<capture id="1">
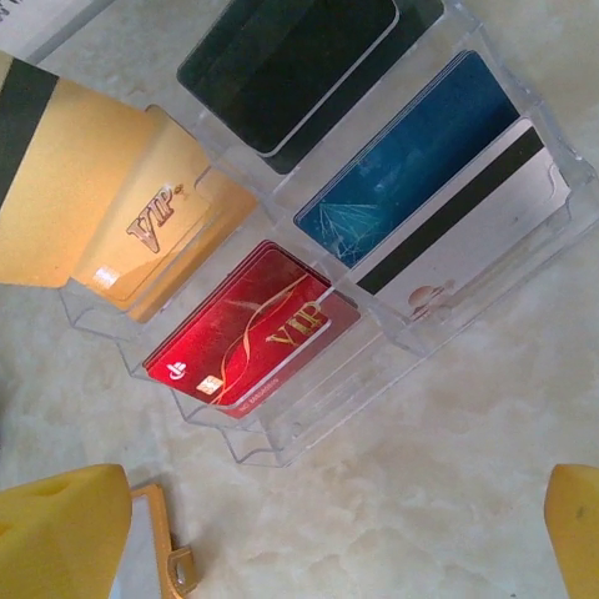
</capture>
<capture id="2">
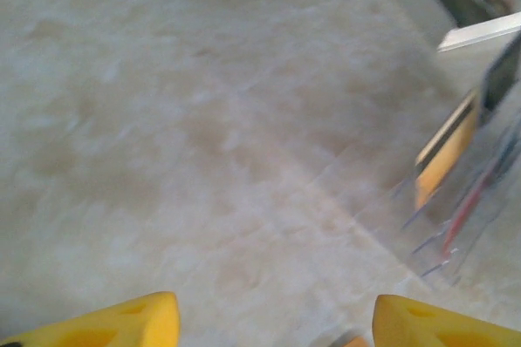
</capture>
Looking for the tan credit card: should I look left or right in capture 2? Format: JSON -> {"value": "right"}
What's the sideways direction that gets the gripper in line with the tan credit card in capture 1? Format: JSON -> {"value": "left"}
